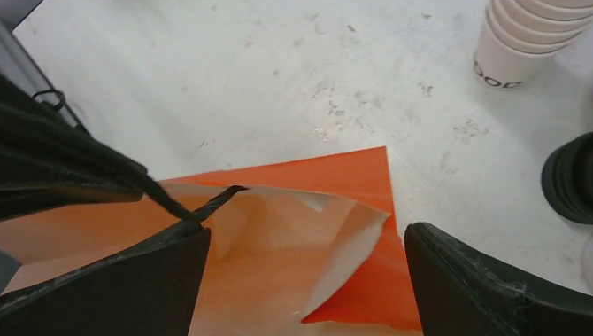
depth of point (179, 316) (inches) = 4.8
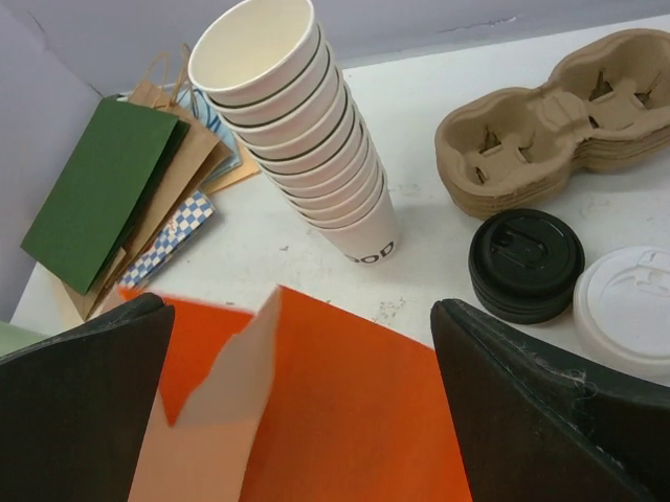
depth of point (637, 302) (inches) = 13.3
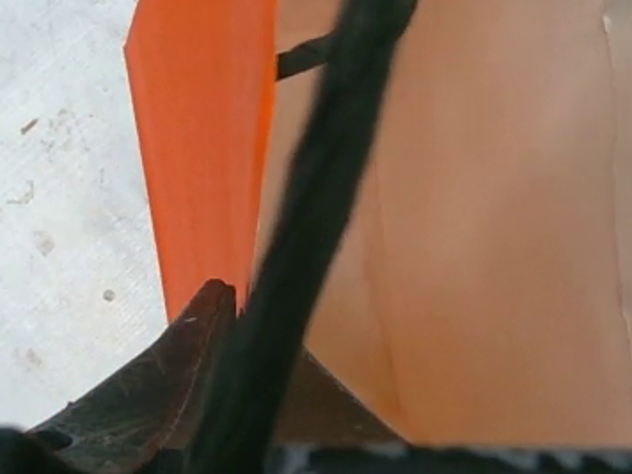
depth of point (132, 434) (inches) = 3.0
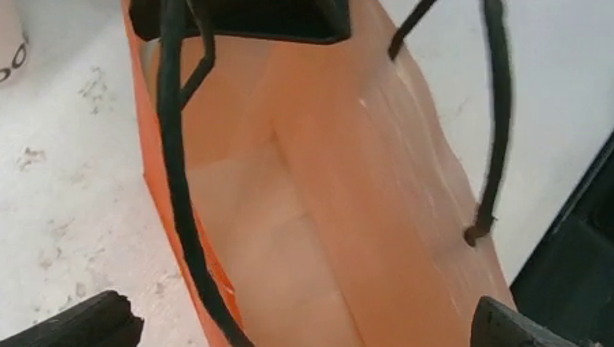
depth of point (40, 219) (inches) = 16.9
